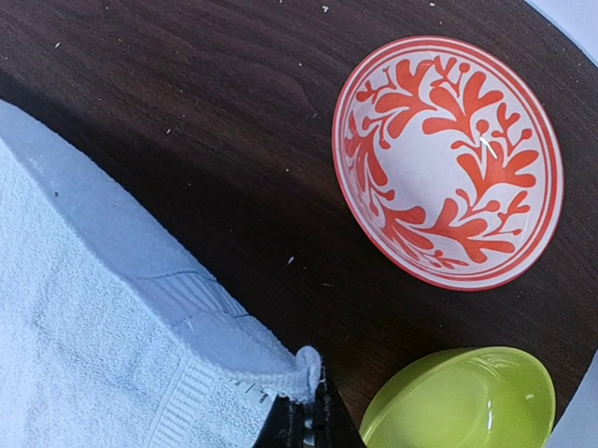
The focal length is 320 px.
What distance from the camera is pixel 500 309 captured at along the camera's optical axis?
166mm

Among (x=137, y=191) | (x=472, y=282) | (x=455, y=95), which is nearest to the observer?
(x=472, y=282)

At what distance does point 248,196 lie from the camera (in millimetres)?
172

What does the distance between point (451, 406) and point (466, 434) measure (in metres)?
0.027

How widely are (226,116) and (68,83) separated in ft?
0.460

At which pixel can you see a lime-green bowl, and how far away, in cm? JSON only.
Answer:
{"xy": [458, 397], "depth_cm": 15.2}

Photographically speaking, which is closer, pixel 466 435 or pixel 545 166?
pixel 545 166

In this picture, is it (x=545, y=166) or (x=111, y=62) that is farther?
(x=111, y=62)

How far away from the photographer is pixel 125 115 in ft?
0.578

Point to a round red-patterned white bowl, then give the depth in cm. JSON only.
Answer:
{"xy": [447, 159], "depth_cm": 16.0}

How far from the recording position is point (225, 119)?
176 mm

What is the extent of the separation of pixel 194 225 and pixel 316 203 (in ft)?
0.225

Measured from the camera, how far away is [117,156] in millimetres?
173

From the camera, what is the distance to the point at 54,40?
18.4 centimetres

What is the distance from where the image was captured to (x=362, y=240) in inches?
6.68

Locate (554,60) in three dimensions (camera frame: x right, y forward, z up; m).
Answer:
(0.218, 0.189, 0.141)

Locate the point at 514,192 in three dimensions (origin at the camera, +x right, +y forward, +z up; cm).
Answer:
(10.9, 13.9, 1.5)

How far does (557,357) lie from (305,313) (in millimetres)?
189

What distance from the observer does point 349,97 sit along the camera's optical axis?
0.393ft
